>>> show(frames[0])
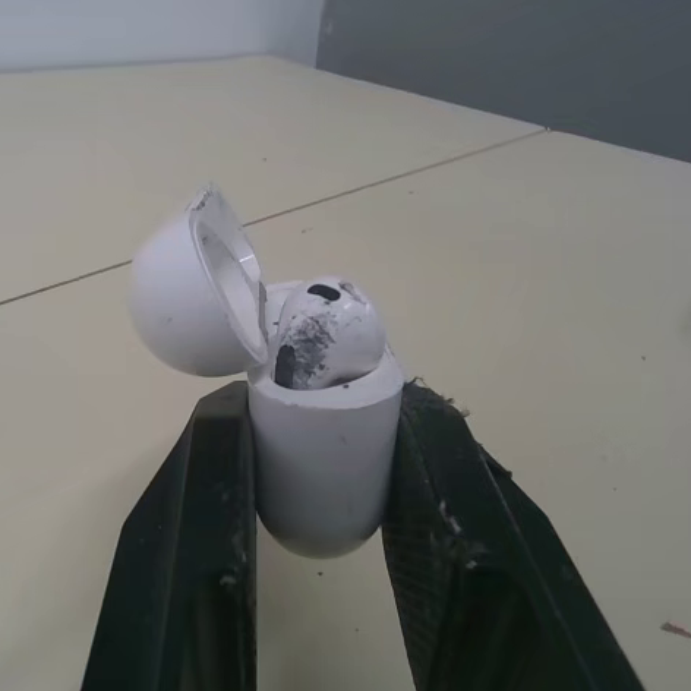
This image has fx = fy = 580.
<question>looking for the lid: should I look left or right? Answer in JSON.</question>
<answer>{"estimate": "left"}</answer>
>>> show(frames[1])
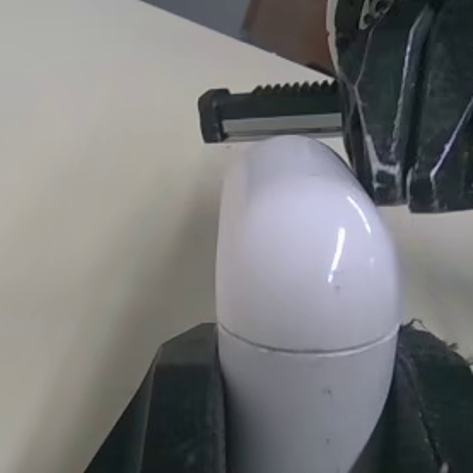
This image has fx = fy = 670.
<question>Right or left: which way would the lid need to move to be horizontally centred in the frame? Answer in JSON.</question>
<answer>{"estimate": "left"}</answer>
